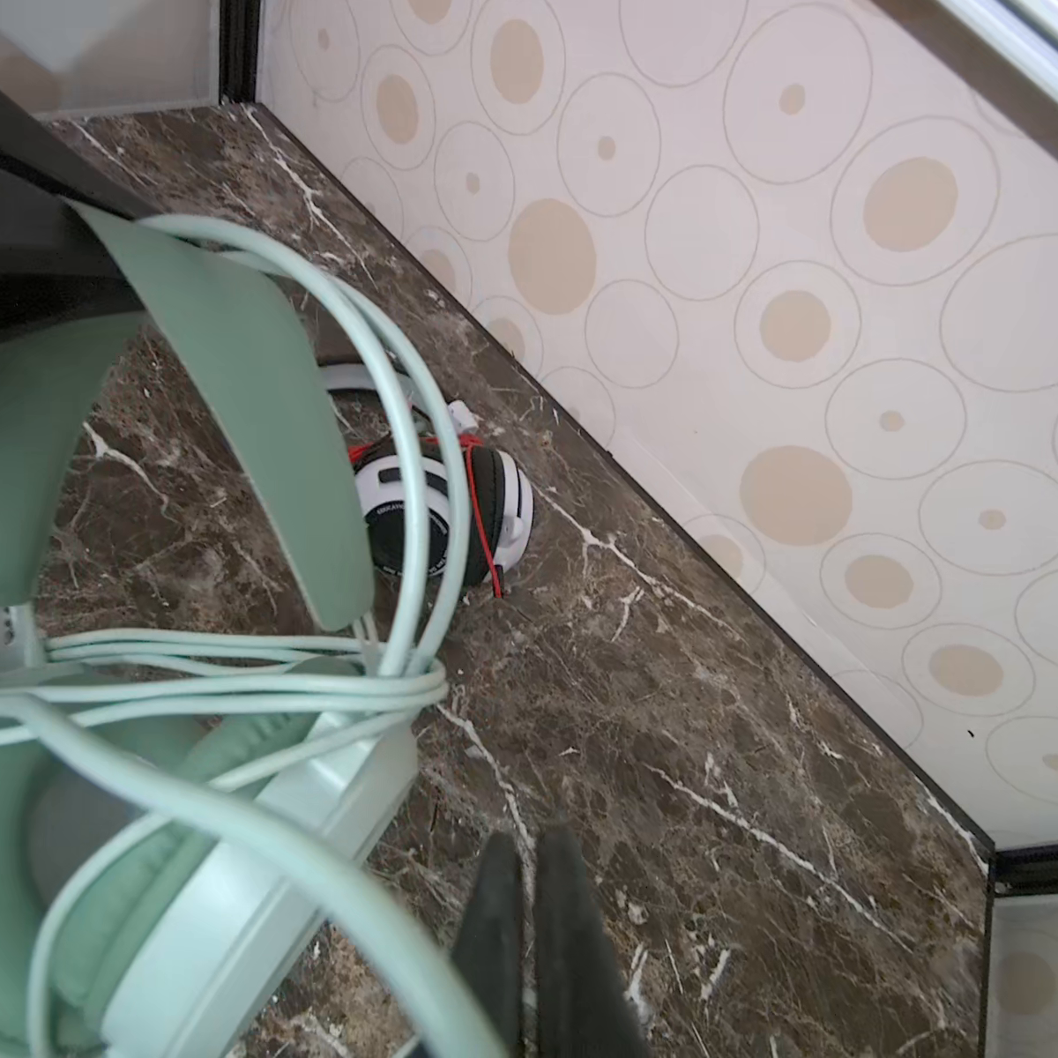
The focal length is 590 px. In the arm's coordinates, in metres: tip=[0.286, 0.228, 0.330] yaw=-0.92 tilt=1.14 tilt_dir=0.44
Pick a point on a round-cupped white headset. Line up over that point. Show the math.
Round-cupped white headset: at (170, 916)
Going straight down, the gripper lands at: (290, 949)
Gap right in the image ≈ -0.052 m
Gap up in the image ≈ -0.003 m
Image right, in the arm's axes = (cos(yaw), sin(yaw)) = (cos(-0.92), sin(-0.92)) = (0.606, -0.796)
Image up, in the arm's axes = (-sin(yaw), cos(yaw)) = (0.796, 0.606)
Move = gap right * image right + gap up * image up = -0.052 * (0.606, -0.796) + (-0.003) * (0.796, 0.606) = (-0.034, 0.040) m
Goal = tip + move = (0.286, 0.228) + (-0.034, 0.040) = (0.252, 0.268) m
Distance to move = sqrt((-0.034)^2 + 0.040^2) = 0.052 m
Lined up before moving (within 0.02 m)? 0.052 >= 0.02, so no
